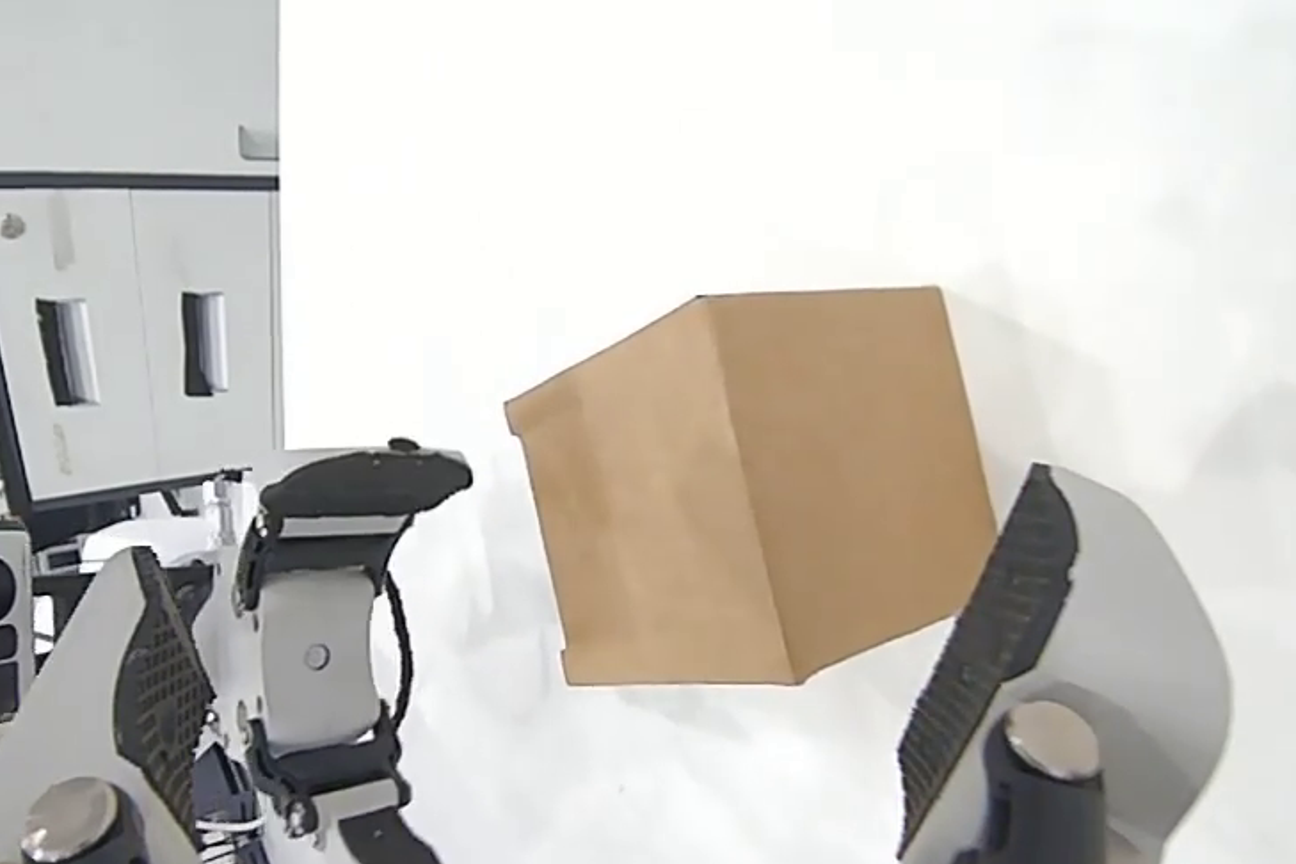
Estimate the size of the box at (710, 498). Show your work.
Physical size ≈ 11.0 cm
Endpoints: (543, 536), (975, 439)
Size in pixels = sqrt((975 - 543)^2 + (536 - 439)^2) = 443 px
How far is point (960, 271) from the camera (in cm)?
20.8
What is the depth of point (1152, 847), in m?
0.073
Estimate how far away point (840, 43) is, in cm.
22.3
